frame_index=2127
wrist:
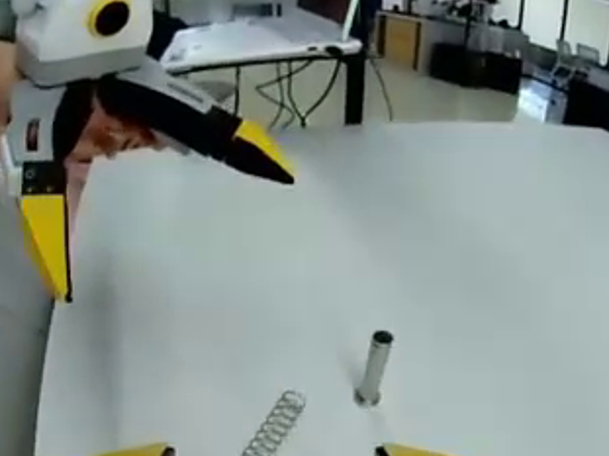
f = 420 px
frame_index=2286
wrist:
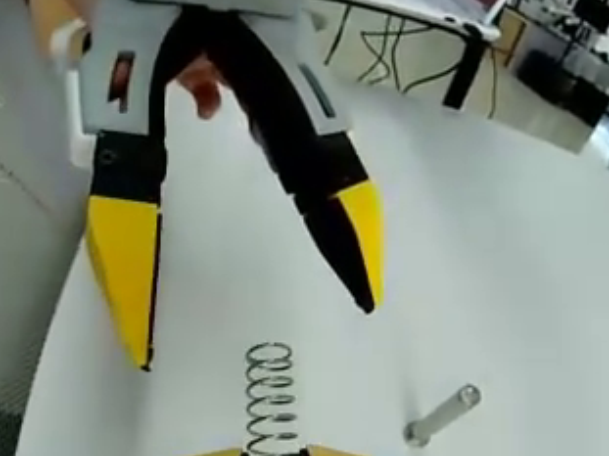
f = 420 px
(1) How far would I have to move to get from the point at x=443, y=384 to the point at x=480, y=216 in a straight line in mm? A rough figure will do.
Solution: 208 millimeters.
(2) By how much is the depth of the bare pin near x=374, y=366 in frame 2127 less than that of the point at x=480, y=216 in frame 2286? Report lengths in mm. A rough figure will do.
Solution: 173 millimeters.
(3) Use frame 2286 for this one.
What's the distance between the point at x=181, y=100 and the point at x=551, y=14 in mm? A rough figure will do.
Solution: 5545 millimeters.
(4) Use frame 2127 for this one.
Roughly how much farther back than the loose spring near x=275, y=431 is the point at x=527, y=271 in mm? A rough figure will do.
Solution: 145 millimeters.
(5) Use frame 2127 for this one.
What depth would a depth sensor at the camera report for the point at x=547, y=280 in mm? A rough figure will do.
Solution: 351 millimeters.
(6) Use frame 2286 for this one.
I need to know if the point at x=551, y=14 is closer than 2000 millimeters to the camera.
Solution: No.
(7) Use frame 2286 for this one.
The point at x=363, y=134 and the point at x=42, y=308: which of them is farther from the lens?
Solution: The point at x=363, y=134.
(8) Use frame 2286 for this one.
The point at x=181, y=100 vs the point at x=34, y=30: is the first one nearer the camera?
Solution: No.
